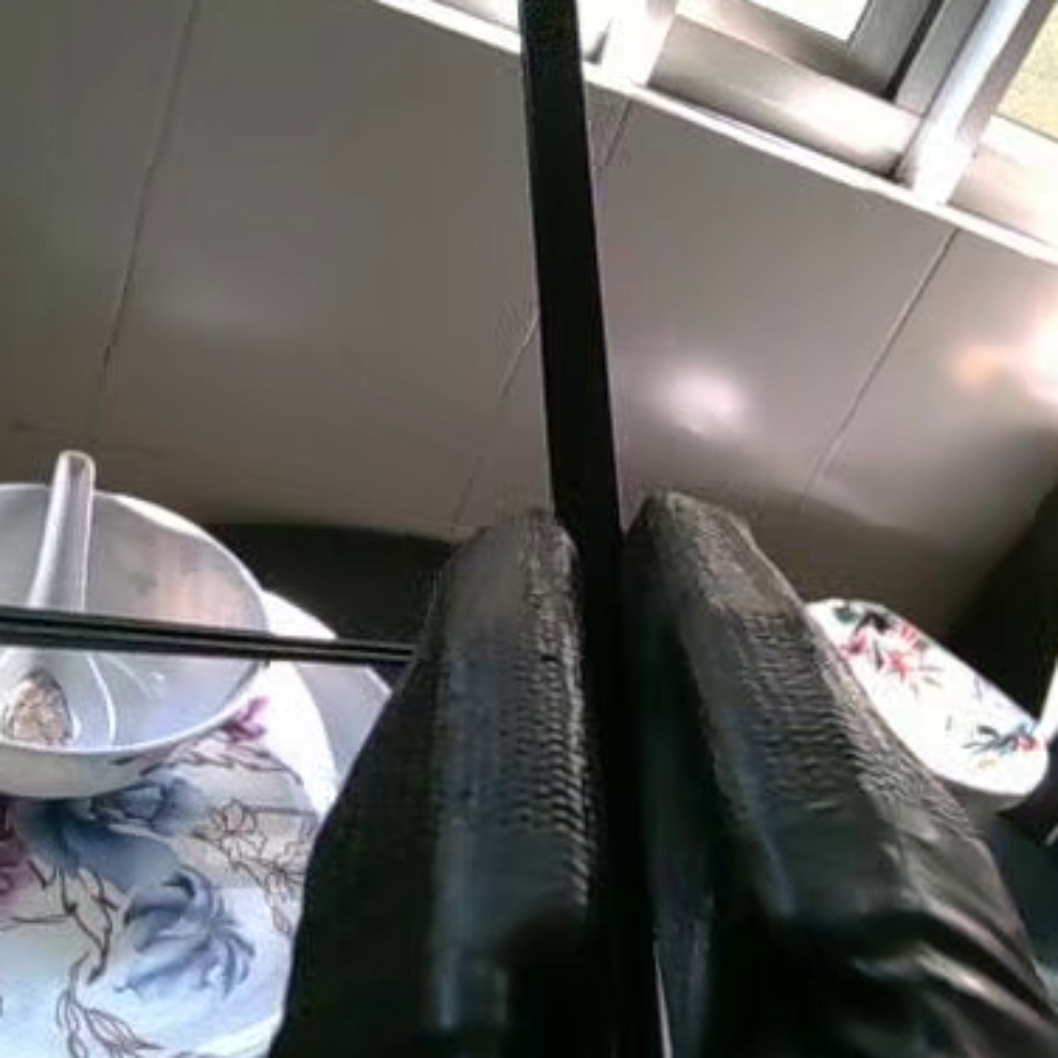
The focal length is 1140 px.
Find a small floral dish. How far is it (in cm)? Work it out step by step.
Pixel: (946, 693)
Edges: (825, 600), (1030, 789)
Span in pixels = sqrt((1030 - 825)**2 + (789 - 600)**2) = 279 px
Actual span ~ 13.1 cm
Depth = focal length * actual span / span in pixels = 1140 * 13.1 / 279 = 53.5 cm
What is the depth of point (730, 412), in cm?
62.6
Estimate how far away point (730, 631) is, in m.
0.073
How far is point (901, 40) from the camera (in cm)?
64.1
